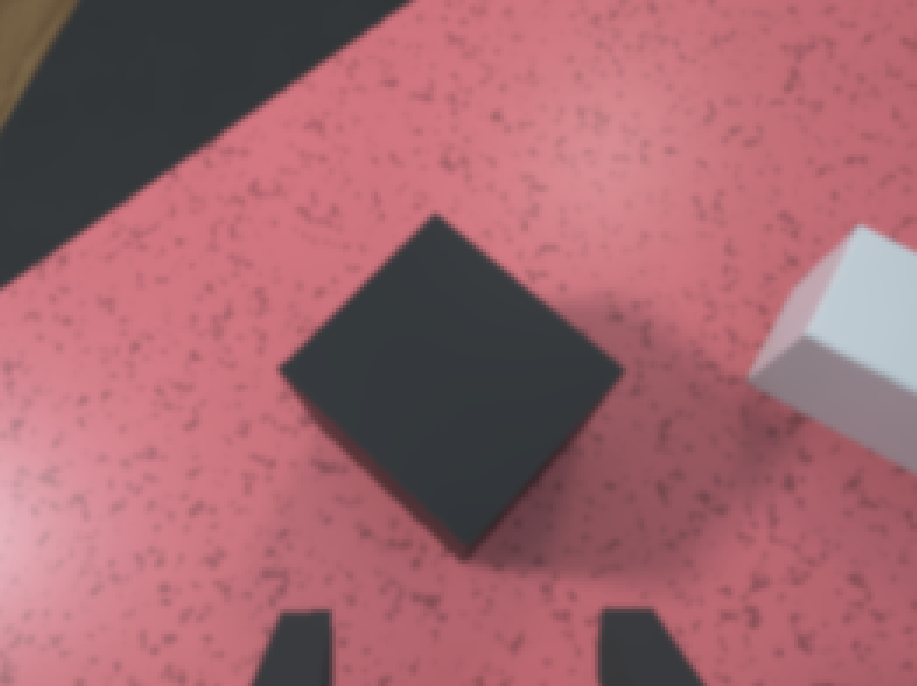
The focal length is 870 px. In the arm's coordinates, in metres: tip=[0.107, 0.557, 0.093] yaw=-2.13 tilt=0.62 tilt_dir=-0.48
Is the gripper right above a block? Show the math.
Block: at (449, 383)
Spot straight below the gripper: (459, 626)
Gap right in the picture ≈ -0.002 m
Gap up in the picture ≈ 0.054 m
Picture right, in the arm's axes = (cos(yaw), sin(yaw)) = (cos(-2.13), sin(-2.13)) = (-0.531, -0.848)
Picture up, in the arm's axes = (-sin(yaw), cos(yaw)) = (0.848, -0.531)
Move = gap right * picture right + gap up * picture up = -0.002 * (-0.531, -0.848) + 0.054 * (0.848, -0.531) = (0.047, -0.027) m
Goal = tip + move = (0.107, 0.557) + (0.047, -0.027) = (0.154, 0.530) m
Length of the move = sqrt(0.047^2 + (-0.027)^2) = 0.054 m
Lined up (within 0.02 m)? 0.054 >= 0.02, so no
